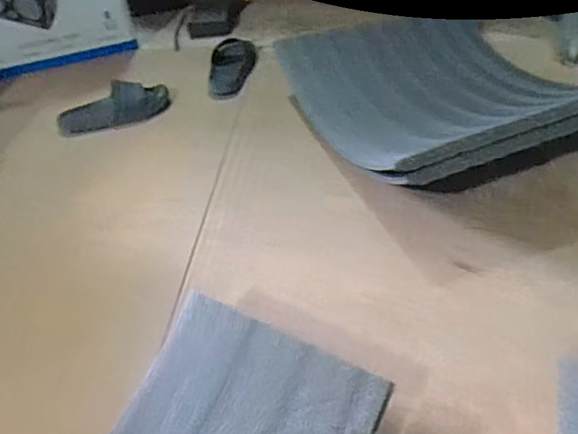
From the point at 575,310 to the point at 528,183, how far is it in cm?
29.7

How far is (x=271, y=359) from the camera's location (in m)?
0.634

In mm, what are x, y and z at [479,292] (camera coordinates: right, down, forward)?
(284, 112, 792)

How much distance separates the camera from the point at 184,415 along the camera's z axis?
621 millimetres

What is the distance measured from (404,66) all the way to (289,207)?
497 millimetres

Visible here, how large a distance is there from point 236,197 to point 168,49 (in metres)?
0.812

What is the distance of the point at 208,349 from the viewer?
2.162ft

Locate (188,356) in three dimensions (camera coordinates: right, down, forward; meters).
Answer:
(-0.124, 0.173, 0.659)

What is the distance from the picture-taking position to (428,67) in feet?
4.036

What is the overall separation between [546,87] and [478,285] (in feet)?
1.747

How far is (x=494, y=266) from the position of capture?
823 millimetres

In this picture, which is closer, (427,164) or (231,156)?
(427,164)

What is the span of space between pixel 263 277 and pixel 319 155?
12.89 inches

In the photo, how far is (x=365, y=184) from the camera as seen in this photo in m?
1.009

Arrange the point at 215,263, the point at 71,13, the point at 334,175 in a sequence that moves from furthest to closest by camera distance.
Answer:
the point at 71,13, the point at 334,175, the point at 215,263

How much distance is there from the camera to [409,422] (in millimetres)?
650

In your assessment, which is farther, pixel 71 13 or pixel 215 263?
pixel 71 13

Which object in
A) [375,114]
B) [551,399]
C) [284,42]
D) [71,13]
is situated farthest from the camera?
[71,13]

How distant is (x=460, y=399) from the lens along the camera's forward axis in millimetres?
670

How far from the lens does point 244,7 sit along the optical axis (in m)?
1.847

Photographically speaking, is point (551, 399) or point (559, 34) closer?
point (551, 399)

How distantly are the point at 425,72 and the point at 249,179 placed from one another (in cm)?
49.8

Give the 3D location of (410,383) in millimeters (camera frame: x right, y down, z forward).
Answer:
(158, 217, 692)
